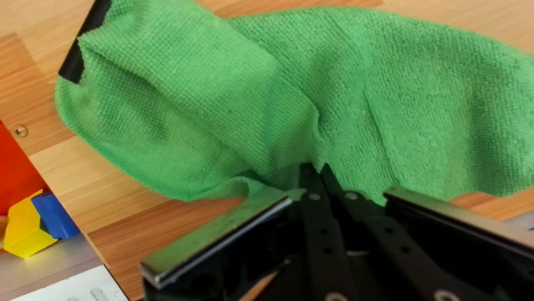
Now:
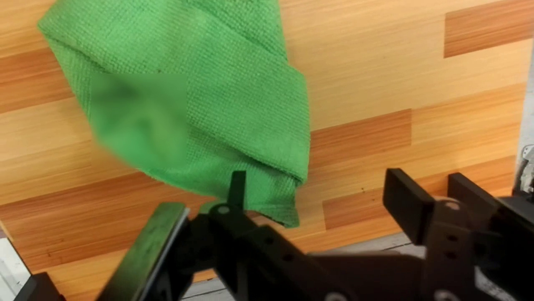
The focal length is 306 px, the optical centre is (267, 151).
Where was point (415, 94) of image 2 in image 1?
out of view
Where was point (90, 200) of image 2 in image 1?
[184, 214]
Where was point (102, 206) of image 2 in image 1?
[197, 219]
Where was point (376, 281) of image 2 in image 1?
on the gripper
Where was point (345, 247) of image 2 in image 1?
hidden
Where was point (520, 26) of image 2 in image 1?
out of view
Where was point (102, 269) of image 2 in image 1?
hidden
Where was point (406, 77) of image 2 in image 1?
out of view
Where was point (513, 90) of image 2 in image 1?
out of view
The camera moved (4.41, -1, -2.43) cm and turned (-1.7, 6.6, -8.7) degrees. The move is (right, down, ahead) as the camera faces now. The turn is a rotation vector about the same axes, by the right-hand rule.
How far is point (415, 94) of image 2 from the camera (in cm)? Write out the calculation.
Same point in image 1: out of view, so can't triangulate
Depth by eye ≈ 21.0 cm
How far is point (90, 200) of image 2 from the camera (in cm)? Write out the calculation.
Same point in image 1: (184, 214)
Lens distortion: small
With the camera's turn undone = (184, 214) rotated by (1.7, -6.6, 8.7) degrees = (137, 191)
Disparity in x = 137 - 90 = 47 px
Pixels from centre = 137 - 267 = -130 px
Depth = (focal length · move right - pixels from centre · move ahead) / disparity = (306 · 4.41 - (-130) · (-2.43)) / 47 = (1349.46 - 315.9) / 47 = 1033.56 / 47 = 22.0 cm
